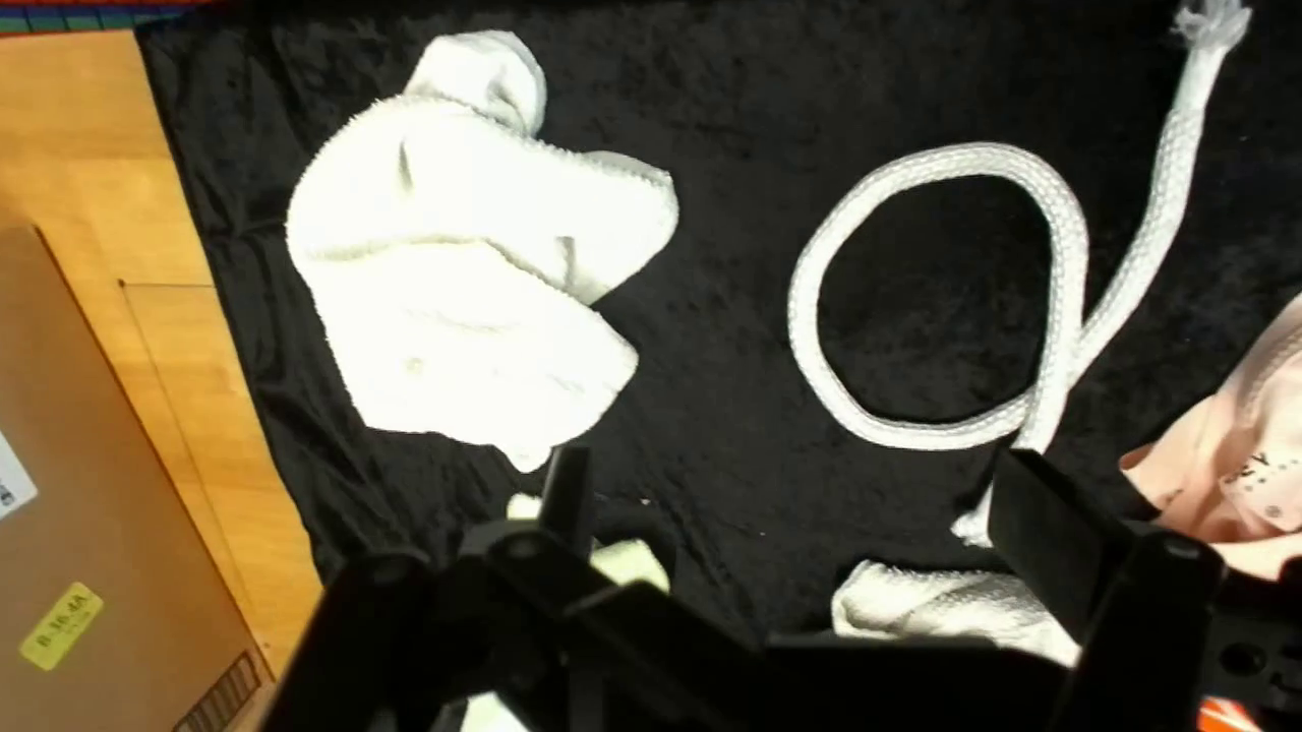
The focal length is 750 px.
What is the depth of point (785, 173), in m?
0.34
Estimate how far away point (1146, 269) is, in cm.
31.5
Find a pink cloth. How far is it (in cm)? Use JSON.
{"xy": [1218, 474], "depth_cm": 33.2}
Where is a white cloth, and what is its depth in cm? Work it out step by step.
Location: (468, 230)
Edges: (335, 134), (619, 392)
Span in pixels = √((619 - 335)² + (392 - 134)²) = 384 px
Real span ≈ 17.8 cm
Depth = focal length × real span / span in pixels = 750 × 17.8 / 384 = 34.8 cm
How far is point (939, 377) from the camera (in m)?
0.37
